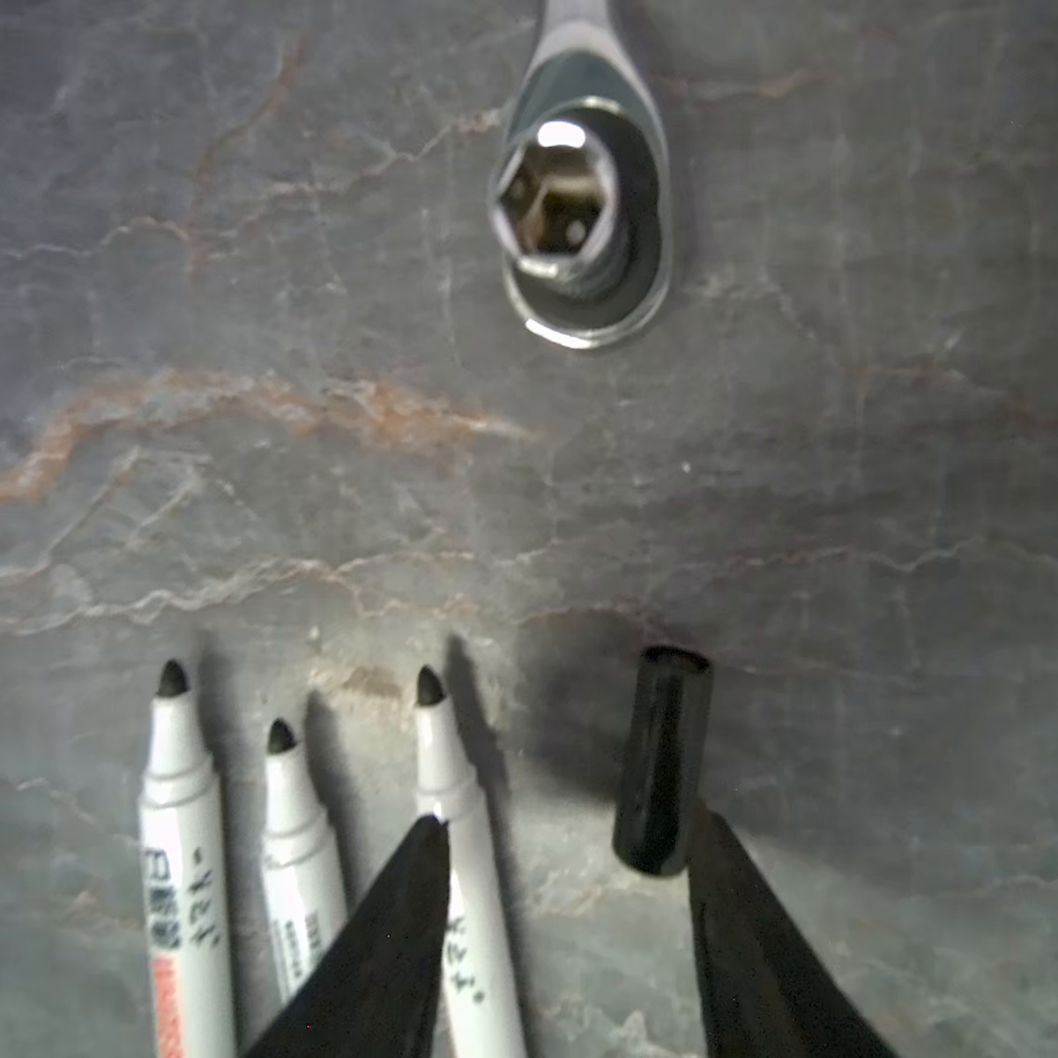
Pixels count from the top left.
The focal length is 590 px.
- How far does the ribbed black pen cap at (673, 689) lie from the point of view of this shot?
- Roughly 10.1 centimetres from the viewpoint.
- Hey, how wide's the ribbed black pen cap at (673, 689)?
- 1.3 centimetres
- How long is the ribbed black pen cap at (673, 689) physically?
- That's around 3.7 centimetres.
